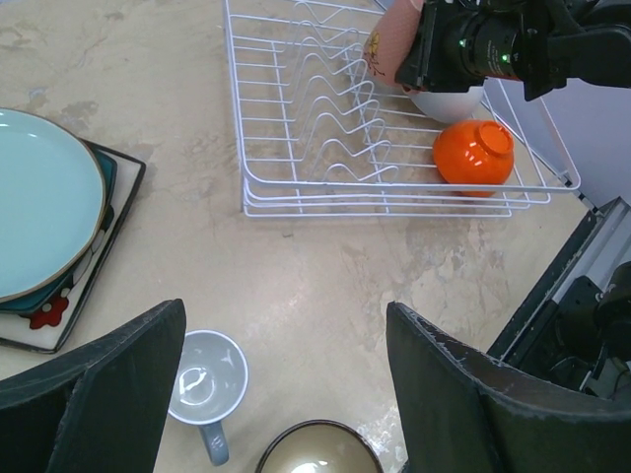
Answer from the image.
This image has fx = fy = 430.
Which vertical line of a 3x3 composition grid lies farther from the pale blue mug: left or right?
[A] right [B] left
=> [A]
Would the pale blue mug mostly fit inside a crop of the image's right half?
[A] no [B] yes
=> [A]
